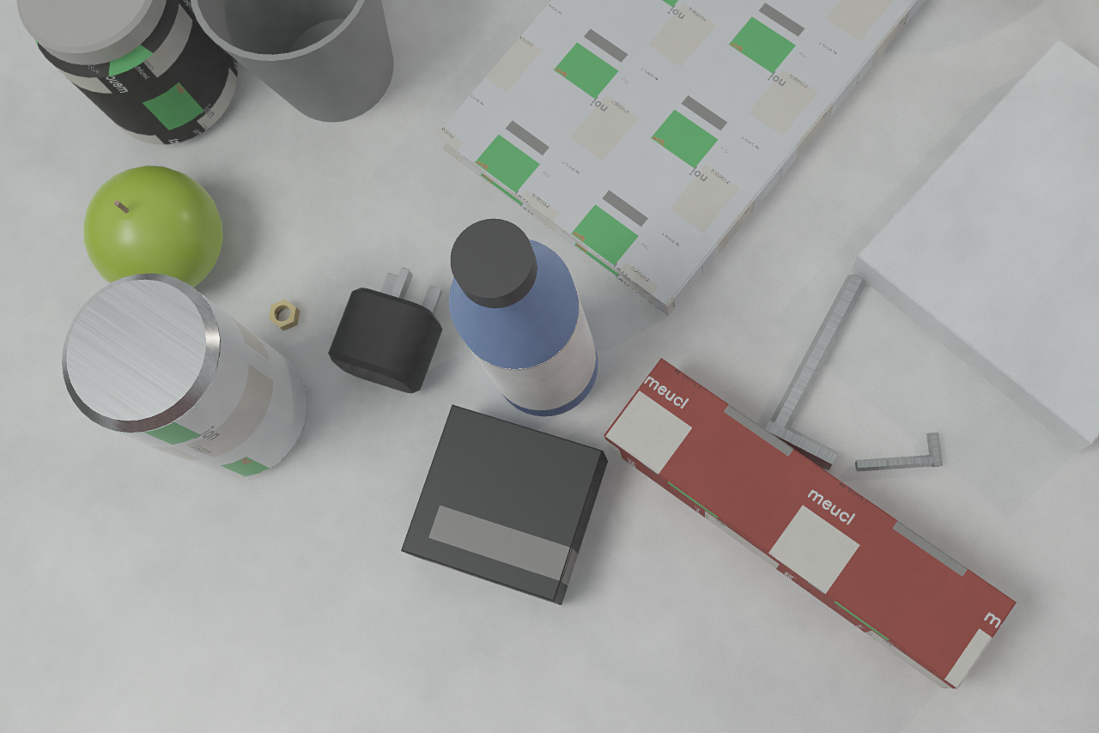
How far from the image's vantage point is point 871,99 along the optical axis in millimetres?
613

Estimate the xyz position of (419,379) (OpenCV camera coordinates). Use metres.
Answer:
(-0.061, 0.006, 0.587)

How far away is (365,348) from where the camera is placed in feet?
1.874

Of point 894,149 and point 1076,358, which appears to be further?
point 894,149

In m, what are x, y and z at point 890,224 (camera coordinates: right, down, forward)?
(0.156, -0.065, 0.572)

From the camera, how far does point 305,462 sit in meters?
0.603

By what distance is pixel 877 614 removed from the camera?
518 mm

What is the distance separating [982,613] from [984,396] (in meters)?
0.108

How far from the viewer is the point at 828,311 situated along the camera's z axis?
23.05 inches

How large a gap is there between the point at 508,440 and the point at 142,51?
24.5 centimetres

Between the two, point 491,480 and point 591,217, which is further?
point 591,217

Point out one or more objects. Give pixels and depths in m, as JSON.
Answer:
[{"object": "box", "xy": [810, 525], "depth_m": 0.530}, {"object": "bottle", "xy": [521, 318], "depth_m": 0.467}]

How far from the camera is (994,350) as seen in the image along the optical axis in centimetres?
55.2

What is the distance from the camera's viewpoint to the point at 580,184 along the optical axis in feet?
1.976

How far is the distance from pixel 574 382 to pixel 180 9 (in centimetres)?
25.3

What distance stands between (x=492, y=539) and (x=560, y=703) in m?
0.081

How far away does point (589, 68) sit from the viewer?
0.616 m

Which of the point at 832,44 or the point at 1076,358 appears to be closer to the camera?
the point at 1076,358
